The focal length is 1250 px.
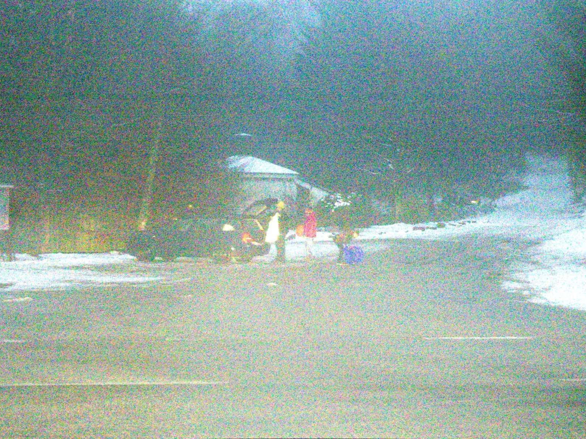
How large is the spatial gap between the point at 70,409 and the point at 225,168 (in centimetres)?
3295

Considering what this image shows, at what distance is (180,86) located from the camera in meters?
41.3

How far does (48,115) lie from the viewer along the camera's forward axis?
3727cm

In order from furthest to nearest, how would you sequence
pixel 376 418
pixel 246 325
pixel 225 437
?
pixel 246 325 → pixel 376 418 → pixel 225 437

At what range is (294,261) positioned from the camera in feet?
119

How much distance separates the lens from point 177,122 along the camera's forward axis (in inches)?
1632

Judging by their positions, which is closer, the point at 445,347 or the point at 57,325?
the point at 445,347

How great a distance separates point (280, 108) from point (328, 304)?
20792mm

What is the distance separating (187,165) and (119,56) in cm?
602

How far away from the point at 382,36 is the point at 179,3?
26.6 metres

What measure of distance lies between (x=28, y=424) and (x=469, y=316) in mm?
10684

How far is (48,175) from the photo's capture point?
124 ft

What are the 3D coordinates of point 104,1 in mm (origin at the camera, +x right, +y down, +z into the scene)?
(-5196, -5957, 34532)

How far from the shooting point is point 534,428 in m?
8.52

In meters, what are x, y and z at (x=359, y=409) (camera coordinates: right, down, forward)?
(0.49, 1.39, 9.23)

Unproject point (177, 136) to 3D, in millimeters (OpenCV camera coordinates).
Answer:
(-3917, -2783, 42396)

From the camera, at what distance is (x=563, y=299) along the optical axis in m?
23.8

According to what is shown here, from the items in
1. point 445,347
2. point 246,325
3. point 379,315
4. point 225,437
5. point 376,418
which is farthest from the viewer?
point 379,315

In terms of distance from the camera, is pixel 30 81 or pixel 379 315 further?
pixel 30 81

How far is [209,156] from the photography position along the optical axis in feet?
140

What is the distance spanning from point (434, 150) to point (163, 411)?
197ft

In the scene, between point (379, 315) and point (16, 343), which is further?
point (379, 315)

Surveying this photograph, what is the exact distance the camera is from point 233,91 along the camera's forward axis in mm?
41018
